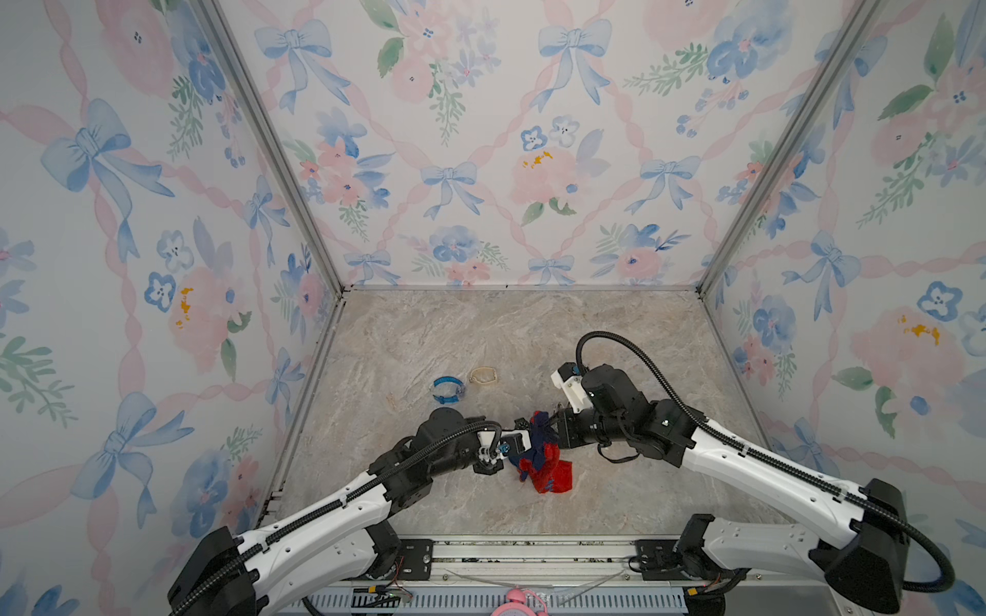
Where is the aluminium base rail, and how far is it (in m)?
(466, 562), 0.767 m
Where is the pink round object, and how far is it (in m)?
(525, 597), 0.722 m
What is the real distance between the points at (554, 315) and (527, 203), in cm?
34.2
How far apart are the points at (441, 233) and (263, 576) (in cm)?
89.4
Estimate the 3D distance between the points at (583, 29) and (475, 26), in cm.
21.3
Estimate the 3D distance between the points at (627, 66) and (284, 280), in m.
0.939
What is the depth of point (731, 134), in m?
0.904
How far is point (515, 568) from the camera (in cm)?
75.5
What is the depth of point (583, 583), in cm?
73.8
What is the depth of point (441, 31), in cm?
75.6
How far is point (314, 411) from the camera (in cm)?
97.2
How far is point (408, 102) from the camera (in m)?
0.850
